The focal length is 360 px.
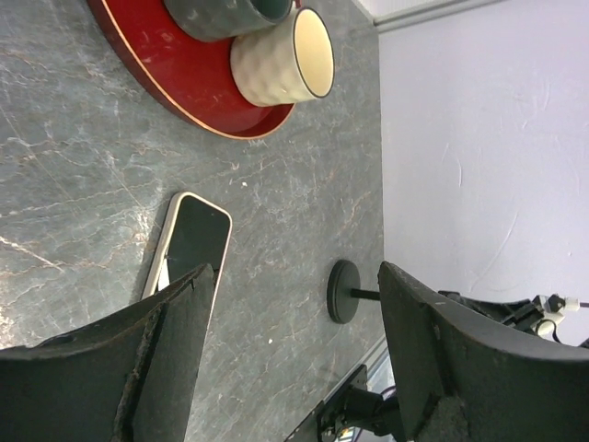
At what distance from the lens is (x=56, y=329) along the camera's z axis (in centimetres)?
24.6

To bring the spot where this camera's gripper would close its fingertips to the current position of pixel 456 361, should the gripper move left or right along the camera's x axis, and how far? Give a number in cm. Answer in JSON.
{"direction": "right", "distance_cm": 3.4}

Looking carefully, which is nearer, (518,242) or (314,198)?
(314,198)

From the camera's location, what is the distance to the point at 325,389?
596mm

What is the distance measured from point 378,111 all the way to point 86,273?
2.326 ft

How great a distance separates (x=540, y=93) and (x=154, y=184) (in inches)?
29.68

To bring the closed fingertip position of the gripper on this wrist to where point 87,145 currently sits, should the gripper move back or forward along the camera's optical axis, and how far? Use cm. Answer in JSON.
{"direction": "forward", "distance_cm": 11.4}

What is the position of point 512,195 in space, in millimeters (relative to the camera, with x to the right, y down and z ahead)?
(444, -56, 748)

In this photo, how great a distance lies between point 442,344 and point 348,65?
0.672m

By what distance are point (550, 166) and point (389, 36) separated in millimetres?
456

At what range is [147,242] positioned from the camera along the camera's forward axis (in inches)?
12.11

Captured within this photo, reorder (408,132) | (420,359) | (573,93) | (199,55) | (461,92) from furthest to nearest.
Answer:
(408,132)
(461,92)
(573,93)
(199,55)
(420,359)

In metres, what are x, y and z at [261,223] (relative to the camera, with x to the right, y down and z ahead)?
(-0.047, 0.001, 0.446)

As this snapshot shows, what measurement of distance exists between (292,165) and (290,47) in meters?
0.187

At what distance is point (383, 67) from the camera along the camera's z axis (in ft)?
2.819

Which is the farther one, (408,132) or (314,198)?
(408,132)

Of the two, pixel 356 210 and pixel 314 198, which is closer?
pixel 314 198

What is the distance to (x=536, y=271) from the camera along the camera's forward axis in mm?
740

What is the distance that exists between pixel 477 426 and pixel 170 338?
76mm

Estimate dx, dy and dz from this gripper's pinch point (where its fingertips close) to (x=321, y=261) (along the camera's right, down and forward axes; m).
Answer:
(0.037, 0.045, 0.433)

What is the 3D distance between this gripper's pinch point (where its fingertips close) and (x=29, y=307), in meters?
0.196

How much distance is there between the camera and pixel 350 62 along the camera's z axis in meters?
0.674

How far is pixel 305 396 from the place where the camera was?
54.1 centimetres

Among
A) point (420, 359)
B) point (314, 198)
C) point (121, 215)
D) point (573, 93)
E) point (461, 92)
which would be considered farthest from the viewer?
point (461, 92)

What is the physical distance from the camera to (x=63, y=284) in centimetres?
24.9

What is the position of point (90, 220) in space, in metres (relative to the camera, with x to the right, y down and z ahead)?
(-0.155, -0.002, 0.266)

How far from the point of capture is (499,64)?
73.7 cm
